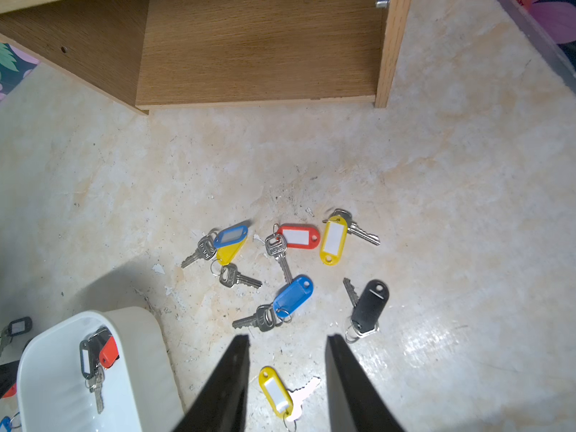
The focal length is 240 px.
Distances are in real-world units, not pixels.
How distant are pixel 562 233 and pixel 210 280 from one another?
33.8 cm

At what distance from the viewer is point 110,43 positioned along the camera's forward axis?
267 mm

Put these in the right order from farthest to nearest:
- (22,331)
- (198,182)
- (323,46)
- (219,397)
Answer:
(22,331) > (198,182) > (323,46) > (219,397)

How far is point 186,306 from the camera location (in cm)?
29.6

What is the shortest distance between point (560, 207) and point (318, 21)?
27.6 cm

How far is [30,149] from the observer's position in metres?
0.393

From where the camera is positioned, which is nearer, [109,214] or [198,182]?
[198,182]

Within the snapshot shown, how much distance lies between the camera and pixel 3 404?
368 millimetres

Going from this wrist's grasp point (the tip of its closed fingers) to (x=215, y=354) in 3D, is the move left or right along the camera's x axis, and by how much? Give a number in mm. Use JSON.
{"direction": "left", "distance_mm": 81}

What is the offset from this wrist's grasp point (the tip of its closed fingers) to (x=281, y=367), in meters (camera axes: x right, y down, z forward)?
(-0.004, 0.102, 0.165)

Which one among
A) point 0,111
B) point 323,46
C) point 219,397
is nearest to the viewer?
point 219,397

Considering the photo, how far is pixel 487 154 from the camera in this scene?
0.762ft

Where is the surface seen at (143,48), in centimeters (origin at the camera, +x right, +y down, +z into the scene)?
(-19.0, -20.6, 30.6)

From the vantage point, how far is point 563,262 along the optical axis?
21.3cm

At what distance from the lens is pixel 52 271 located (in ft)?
1.181

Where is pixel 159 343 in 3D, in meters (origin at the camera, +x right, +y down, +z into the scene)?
(-0.155, 0.143, 0.285)

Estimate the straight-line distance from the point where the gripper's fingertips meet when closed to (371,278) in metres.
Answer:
0.174

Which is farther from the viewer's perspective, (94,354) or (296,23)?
(94,354)

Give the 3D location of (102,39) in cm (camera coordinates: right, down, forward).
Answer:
(-20.9, -18.5, 25.8)

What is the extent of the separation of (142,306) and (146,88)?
0.266 metres

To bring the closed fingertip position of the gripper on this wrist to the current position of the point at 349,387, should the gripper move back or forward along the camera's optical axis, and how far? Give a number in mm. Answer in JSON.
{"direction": "back", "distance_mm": 26}

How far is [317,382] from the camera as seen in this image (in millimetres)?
251

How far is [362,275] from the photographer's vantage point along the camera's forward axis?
0.815 feet

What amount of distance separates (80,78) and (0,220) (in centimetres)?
35.9

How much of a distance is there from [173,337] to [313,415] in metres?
0.182

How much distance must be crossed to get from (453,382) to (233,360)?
239 mm

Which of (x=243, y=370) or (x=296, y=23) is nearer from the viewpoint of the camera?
(x=243, y=370)
